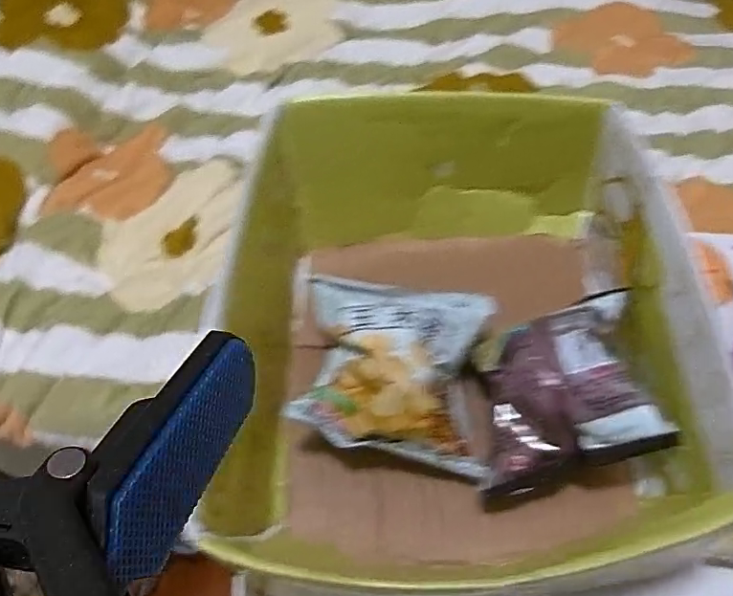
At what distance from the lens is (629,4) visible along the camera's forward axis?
1.050 meters

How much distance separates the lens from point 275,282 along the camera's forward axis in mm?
386

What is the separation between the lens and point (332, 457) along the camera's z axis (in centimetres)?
36.7

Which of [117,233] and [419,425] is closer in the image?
[419,425]

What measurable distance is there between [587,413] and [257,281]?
20.2cm

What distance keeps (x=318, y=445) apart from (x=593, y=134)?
29.6 cm

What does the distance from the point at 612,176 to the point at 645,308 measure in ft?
0.359

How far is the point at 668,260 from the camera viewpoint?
1.044ft

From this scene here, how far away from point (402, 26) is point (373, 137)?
2.531 feet

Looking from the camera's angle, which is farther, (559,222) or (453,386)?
(559,222)

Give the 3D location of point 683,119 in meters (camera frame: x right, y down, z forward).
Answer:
(0.523, -0.288, 0.844)

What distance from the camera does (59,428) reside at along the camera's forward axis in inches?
23.57

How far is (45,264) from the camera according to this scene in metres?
0.731

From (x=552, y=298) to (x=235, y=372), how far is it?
35.6 centimetres

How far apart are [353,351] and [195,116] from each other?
0.719 metres

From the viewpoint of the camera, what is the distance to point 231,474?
0.937ft

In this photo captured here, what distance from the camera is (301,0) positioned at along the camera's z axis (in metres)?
1.074

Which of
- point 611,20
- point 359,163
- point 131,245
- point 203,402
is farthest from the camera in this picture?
point 611,20

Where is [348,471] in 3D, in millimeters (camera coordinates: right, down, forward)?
(-15, 109, 361)

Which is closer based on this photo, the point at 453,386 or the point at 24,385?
the point at 453,386

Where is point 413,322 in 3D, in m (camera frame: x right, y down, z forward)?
(0.028, 0.015, 0.352)

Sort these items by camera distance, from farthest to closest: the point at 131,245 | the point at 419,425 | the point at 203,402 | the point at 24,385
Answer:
the point at 131,245 → the point at 24,385 → the point at 419,425 → the point at 203,402

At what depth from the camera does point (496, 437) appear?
32.9cm
